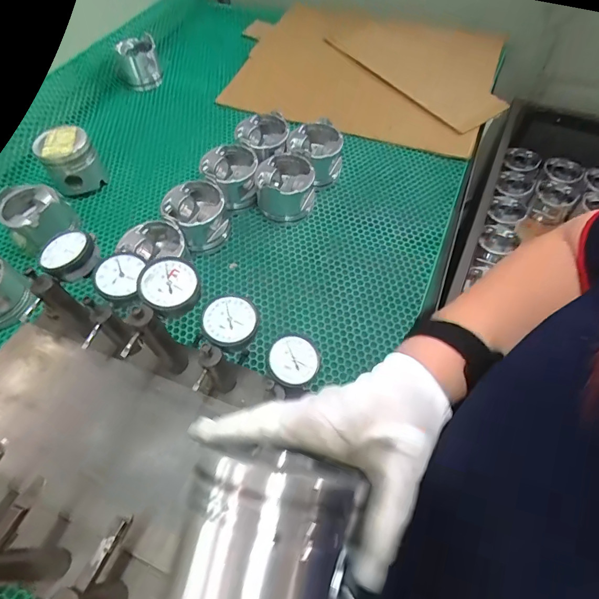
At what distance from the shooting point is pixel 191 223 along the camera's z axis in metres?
0.655

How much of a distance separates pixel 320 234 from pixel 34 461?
21.53 inches

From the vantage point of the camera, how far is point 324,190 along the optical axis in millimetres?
838

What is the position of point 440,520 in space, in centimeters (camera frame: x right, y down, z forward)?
(7.8, 12.1, 22.2)

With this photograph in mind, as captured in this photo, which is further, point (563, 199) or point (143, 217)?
point (563, 199)

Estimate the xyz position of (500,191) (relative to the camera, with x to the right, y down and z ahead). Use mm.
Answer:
(665, -357, 1339)

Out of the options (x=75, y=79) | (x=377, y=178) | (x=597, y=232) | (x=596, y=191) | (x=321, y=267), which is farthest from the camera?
(x=596, y=191)

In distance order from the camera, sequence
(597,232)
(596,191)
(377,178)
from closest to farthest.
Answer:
(597,232) → (377,178) → (596,191)

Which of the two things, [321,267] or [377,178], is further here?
[377,178]

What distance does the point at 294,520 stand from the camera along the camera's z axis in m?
0.192

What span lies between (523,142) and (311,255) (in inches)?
51.11

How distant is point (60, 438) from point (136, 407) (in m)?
0.078

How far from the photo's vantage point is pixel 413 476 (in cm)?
22.5

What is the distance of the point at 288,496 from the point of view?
0.193m

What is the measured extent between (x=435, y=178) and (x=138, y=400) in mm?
768

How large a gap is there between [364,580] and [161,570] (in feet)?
0.764

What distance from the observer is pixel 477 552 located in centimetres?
20.0

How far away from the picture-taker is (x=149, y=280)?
14.62 inches

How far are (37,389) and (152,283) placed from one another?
19.6 cm

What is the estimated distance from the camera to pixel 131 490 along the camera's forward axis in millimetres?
380

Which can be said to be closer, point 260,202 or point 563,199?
point 260,202

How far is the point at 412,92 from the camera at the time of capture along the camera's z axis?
1.115m

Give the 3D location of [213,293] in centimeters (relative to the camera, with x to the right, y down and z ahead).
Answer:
(-14.3, -0.9, 67.1)
